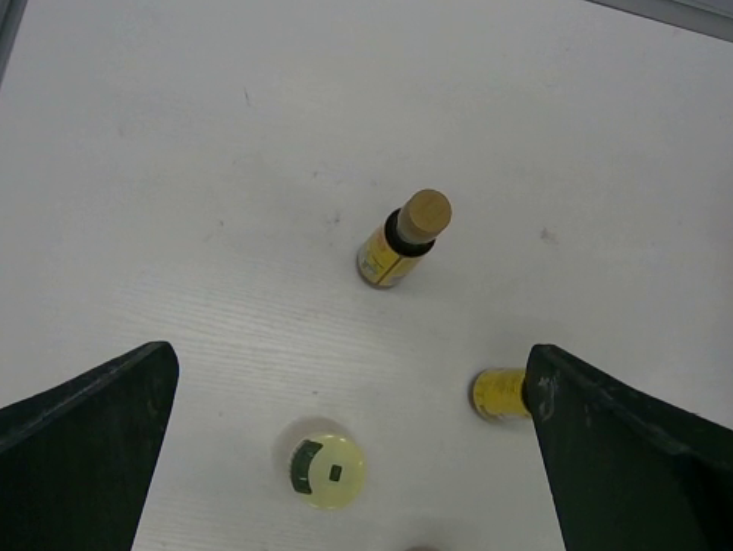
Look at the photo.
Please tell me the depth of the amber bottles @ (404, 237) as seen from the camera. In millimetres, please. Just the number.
385

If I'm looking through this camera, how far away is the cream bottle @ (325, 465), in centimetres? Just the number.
36.1

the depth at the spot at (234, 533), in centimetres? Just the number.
44.2

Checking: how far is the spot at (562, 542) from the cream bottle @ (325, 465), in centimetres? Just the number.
24.5

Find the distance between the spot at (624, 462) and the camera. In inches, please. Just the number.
3.6

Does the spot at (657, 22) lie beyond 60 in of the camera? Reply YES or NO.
NO

